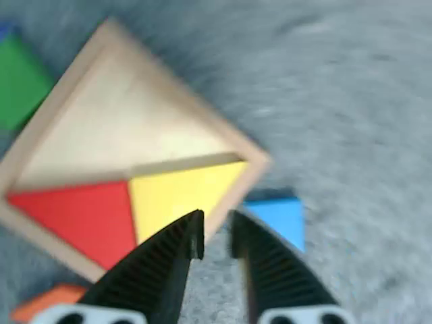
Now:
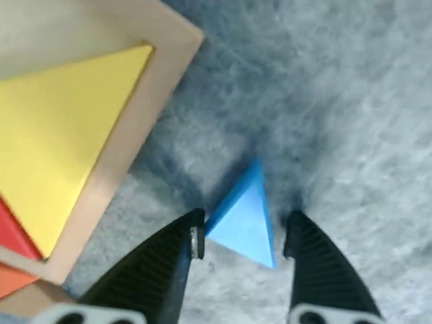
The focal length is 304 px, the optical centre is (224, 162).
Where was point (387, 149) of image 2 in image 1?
[355, 216]
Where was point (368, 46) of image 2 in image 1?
[340, 165]
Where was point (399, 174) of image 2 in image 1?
[364, 231]
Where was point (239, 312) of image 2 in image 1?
out of view
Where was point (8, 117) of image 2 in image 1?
[167, 190]
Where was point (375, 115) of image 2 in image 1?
[347, 198]
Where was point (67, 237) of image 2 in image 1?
hidden
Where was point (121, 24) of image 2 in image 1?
[236, 150]
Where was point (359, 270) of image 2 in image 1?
[350, 300]
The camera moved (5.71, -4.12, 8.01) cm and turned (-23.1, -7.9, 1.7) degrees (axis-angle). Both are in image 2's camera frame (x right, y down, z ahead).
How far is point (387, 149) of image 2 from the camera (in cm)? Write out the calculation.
Same point in image 1: (355, 216)
Lens distortion: small
Corrected for the turn = (355, 216) rotated by (23.1, 7.9, -1.7) degrees = (411, 86)
Disparity in y = 86 - 149 = -63 px
Pixels from centre = 86 - 162 = -76 px
Depth = (focal length * move down - pixels from centre * move ahead) / disparity = (304 * (-4.12) - (-76) * 8.01) / (-63) = (-1252.48 - (-608.76)) / (-63) = -643.72 / (-63) = 10.2 cm
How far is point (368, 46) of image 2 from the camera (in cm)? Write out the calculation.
Same point in image 1: (340, 165)
Lens distortion: small
Corrected for the turn = (340, 165) rotated by (23.1, 7.9, -1.7) degrees = (403, 26)
Disparity in x = 403 - 368 = 35 px
Pixels from centre = 403 - 224 = 179 px
Depth = (focal length * move right - pixels from centre * move ahead) / disparity = (304 * 5.71 - 179 * 8.01) / 35 = (1735.84 - 1433.79) / 35 = 302.05 / 35 = 8.6 cm
